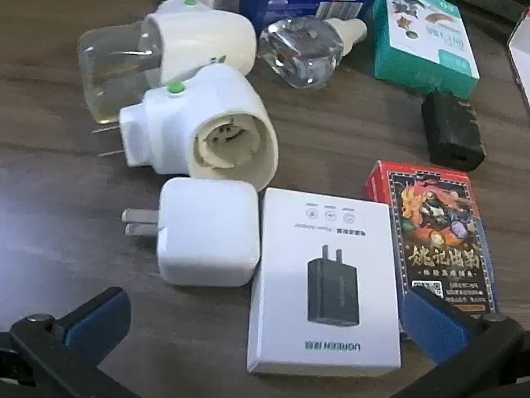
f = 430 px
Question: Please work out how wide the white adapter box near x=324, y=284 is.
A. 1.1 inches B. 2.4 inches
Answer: B

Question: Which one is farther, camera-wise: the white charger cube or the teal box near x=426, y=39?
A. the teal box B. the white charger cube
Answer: A

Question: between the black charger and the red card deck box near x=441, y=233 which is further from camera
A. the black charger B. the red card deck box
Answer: A

